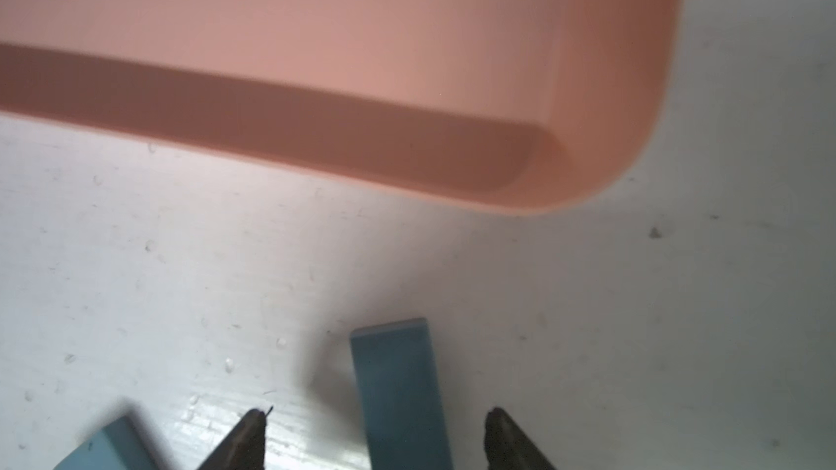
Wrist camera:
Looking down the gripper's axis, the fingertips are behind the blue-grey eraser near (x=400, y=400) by 0.3 inches.
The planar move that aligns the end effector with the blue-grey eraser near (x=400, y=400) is 0.3 inches right and 0.0 inches up.
